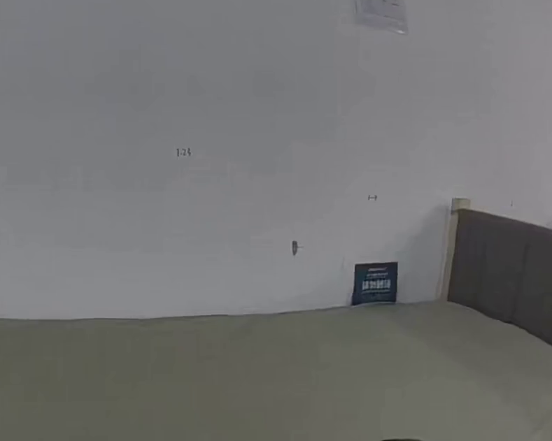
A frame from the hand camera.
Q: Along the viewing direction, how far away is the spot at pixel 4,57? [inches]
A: 33.9 in
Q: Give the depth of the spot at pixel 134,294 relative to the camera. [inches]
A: 42.1 in
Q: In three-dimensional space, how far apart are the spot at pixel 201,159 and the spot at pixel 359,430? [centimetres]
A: 78.8 cm
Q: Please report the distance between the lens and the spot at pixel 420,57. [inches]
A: 51.2 in
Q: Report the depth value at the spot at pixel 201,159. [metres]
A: 1.090 m
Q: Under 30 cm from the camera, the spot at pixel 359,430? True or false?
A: false
